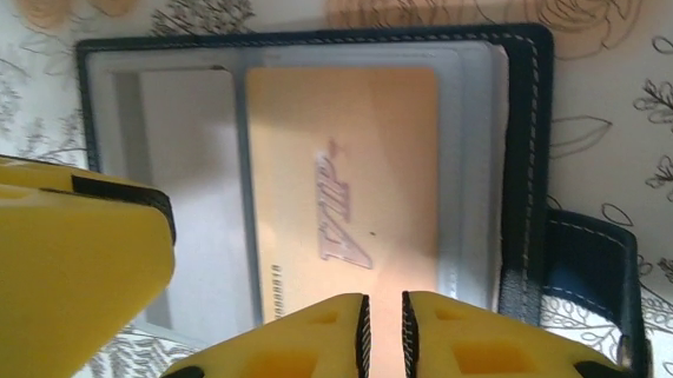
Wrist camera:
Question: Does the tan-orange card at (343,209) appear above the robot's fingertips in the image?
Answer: Yes.

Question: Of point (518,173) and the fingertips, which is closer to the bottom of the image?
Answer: The fingertips.

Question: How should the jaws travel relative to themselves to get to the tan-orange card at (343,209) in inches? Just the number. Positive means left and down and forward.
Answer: +0.4, -0.2, +1.1

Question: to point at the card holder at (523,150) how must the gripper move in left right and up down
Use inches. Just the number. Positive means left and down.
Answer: -1.2, -1.0

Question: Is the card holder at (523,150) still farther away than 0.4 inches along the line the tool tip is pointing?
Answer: Yes.

